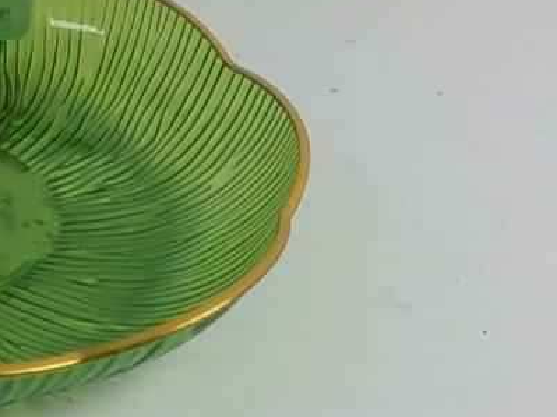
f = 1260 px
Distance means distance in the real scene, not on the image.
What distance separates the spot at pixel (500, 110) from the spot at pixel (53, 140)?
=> roughly 0.19 meters
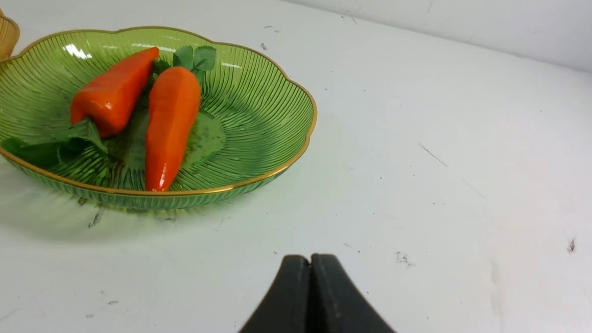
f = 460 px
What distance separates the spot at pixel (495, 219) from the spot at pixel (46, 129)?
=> roughly 0.36 meters
